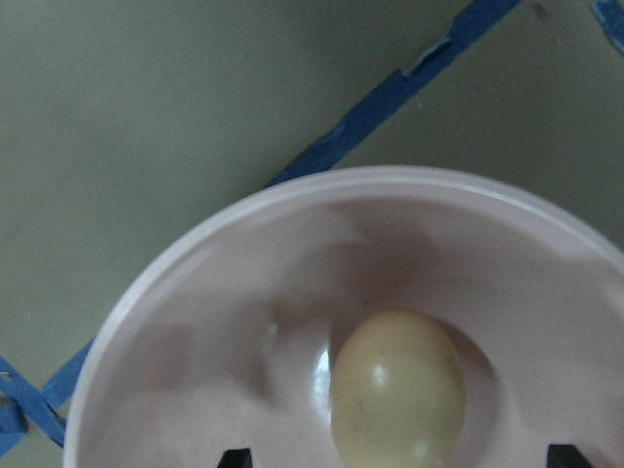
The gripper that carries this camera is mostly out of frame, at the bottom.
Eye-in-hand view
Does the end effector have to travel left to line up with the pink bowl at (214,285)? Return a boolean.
true
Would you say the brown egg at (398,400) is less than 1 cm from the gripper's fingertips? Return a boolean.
false
